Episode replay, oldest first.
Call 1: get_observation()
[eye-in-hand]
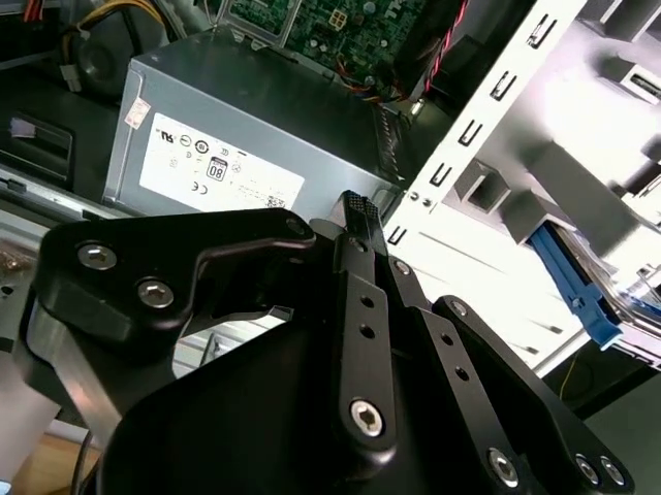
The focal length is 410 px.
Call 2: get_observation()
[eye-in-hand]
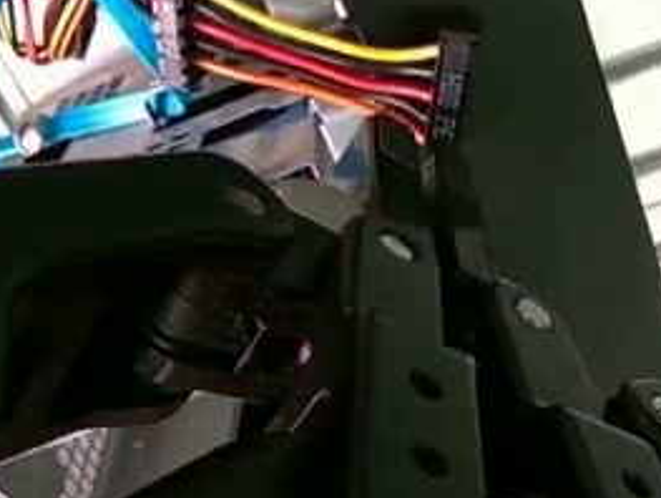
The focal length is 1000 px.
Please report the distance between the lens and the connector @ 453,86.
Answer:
6 inches
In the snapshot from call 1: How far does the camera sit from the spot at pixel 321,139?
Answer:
8 inches
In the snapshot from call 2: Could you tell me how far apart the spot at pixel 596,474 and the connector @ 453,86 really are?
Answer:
3 inches
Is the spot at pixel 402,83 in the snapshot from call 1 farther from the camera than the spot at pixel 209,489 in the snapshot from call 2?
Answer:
Yes
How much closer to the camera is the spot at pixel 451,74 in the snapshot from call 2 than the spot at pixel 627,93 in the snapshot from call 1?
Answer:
6 inches
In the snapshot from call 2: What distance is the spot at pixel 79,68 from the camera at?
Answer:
13 inches
